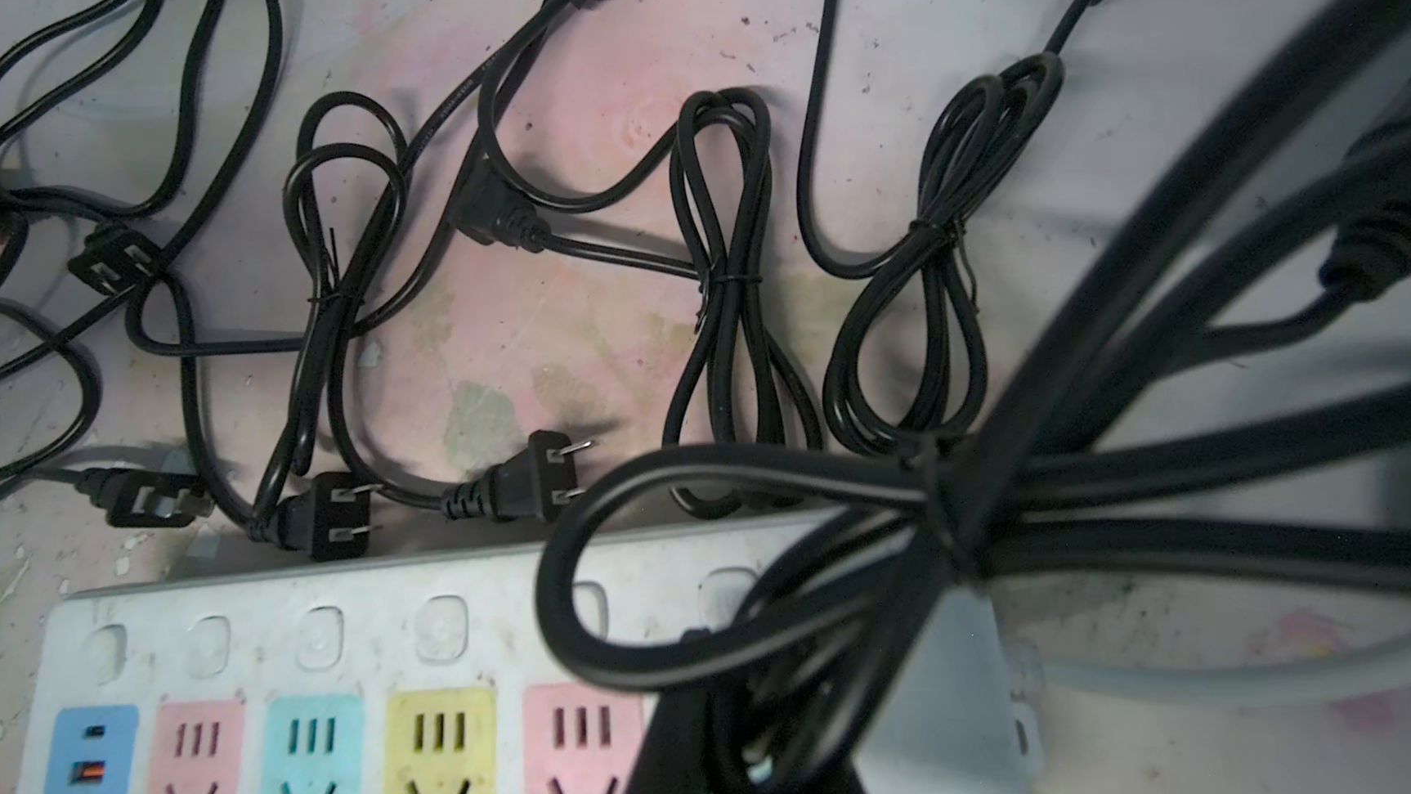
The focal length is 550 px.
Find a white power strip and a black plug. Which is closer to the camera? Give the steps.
White power strip: pixel (367, 684), depth ≈ 15.3 cm
Black plug: pixel (318, 524), depth ≈ 18.5 cm
Compare the depths: 15.3 < 18.5
Closer to the camera: white power strip
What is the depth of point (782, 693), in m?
0.07
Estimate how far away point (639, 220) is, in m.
0.20
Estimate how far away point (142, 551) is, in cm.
22.2
